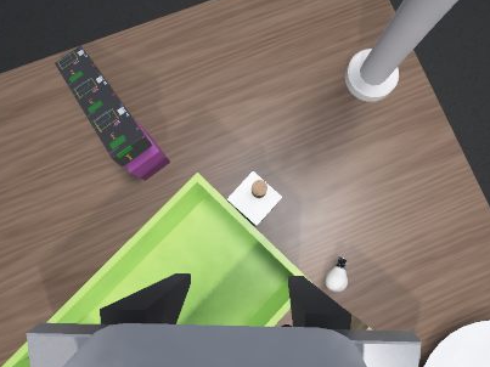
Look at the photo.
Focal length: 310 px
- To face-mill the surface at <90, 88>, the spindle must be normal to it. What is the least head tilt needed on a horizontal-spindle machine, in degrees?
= 69
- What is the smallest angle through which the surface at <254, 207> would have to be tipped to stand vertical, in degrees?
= 90
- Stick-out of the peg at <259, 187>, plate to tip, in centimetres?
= 3.2
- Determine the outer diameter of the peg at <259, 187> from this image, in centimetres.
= 2.4
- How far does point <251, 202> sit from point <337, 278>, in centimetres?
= 18.0
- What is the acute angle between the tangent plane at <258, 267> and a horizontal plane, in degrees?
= 0
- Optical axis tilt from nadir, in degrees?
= 10
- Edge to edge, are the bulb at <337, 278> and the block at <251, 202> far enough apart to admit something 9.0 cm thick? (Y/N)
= Y.
